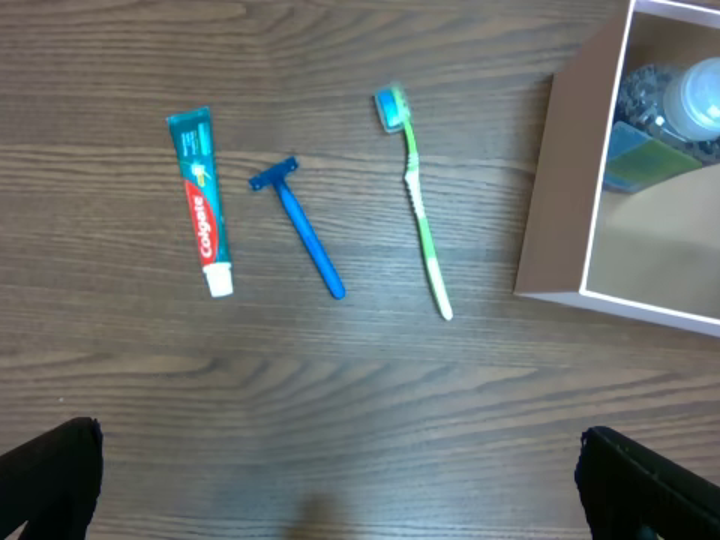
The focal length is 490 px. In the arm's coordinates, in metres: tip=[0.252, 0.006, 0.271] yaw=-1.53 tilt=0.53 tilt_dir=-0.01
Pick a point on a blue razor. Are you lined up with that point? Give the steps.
Blue razor: at (273, 177)
Spot straight below the gripper: (328, 341)
Error right in the image ≈ -0.044 m
Error up in the image ≈ 0.124 m
Image right, in the arm's axes = (cos(yaw), sin(yaw)) = (cos(-1.53), sin(-1.53)) = (0.041, -0.999)
Image up, in the arm's axes = (-sin(yaw), cos(yaw)) = (0.999, 0.041)
Move = error right × image right + error up × image up = -0.044 × (0.041, -0.999) + 0.124 × (0.999, 0.041) = (0.122, 0.049) m
Target = tip + move = (0.252, 0.006) + (0.122, 0.049) = (0.374, 0.055) m
Distance to move = √(0.122² + 0.049²) = 0.131 m
Lined up (within 0.02 m)? 0.131 ≥ 0.02, so no
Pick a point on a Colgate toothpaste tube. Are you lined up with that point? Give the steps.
Colgate toothpaste tube: at (189, 125)
Spot straight below the gripper: (328, 341)
Error right in the image ≈ -0.110 m
Error up in the image ≈ 0.165 m
Image right, in the arm's axes = (cos(yaw), sin(yaw)) = (cos(-1.53), sin(-1.53)) = (0.041, -0.999)
Image up, in the arm's axes = (-sin(yaw), cos(yaw)) = (0.999, 0.041)
Move = error right × image right + error up × image up = -0.110 × (0.041, -0.999) + 0.165 × (0.999, 0.041) = (0.160, 0.117) m
Target = tip + move = (0.252, 0.006) + (0.160, 0.117) = (0.412, 0.123) m
Distance to move = √(0.160² + 0.117²) = 0.198 m
Lined up (within 0.02 m)? 0.198 ≥ 0.02, so no
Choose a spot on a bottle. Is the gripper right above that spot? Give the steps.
Bottle: at (683, 107)
Spot straight below the gripper: (328, 341)
Error right in the image ≈ 0.182 m
Error up in the image ≈ 0.133 m
Image right, in the arm's axes = (cos(yaw), sin(yaw)) = (cos(-1.53), sin(-1.53)) = (0.041, -0.999)
Image up, in the arm's axes = (-sin(yaw), cos(yaw)) = (0.999, 0.041)
Move = error right × image right + error up × image up = 0.182 × (0.041, -0.999) + 0.133 × (0.999, 0.041) = (0.140, -0.176) m
Target = tip + move = (0.252, 0.006) + (0.140, -0.176) = (0.392, -0.170) m
Distance to move = √(0.140² + (-0.176)²) = 0.225 m
Lined up (within 0.02 m)? 0.225 ≥ 0.02, so no
